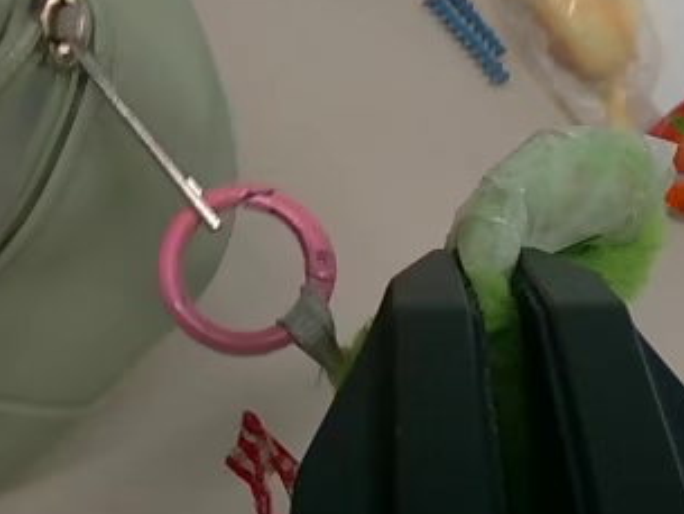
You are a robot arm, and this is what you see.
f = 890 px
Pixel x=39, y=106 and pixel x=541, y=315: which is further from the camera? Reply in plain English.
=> That would be pixel x=39, y=106.
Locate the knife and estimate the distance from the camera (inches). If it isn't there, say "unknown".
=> unknown
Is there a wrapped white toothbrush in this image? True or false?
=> False
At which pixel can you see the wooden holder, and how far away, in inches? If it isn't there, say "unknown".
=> unknown
